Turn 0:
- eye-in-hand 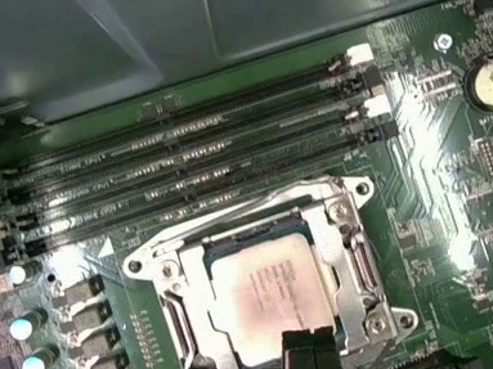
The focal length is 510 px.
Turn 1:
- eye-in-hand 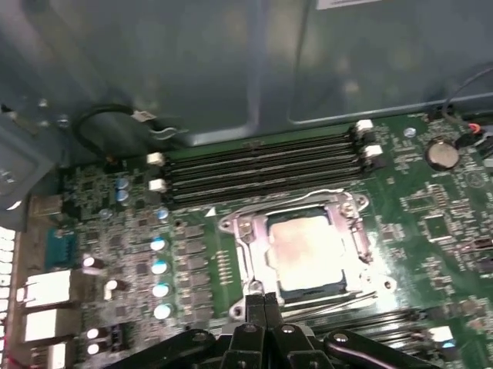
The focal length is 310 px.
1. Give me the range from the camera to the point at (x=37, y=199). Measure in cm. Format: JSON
{"answer_cm": 18.9}
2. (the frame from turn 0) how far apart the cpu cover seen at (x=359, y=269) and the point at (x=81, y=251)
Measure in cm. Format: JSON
{"answer_cm": 10.8}
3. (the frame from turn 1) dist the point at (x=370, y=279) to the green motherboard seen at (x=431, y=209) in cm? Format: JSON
{"answer_cm": 6.9}
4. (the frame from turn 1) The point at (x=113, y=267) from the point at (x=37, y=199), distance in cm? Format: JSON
{"answer_cm": 6.4}
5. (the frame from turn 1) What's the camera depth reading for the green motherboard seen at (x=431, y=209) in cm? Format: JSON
{"answer_cm": 20.7}
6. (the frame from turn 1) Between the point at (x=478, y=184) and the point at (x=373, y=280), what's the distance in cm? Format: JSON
{"answer_cm": 10.7}
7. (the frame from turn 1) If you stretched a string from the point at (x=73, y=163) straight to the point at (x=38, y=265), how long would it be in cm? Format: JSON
{"answer_cm": 7.6}
